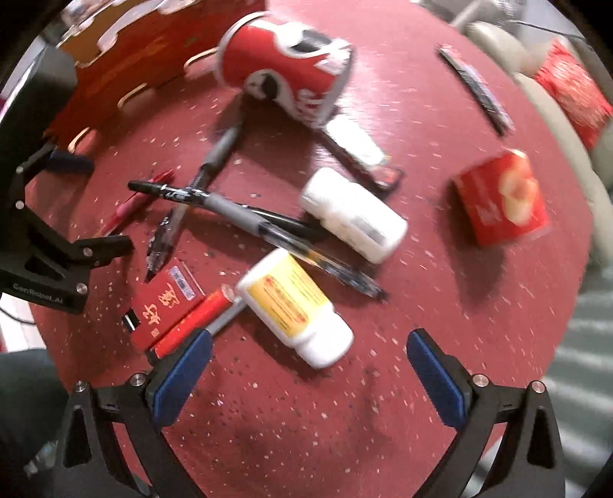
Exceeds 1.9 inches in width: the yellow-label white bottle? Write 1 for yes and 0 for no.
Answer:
0
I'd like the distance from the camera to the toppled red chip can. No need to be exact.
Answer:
4 inches
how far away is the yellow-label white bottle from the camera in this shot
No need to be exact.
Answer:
4 inches
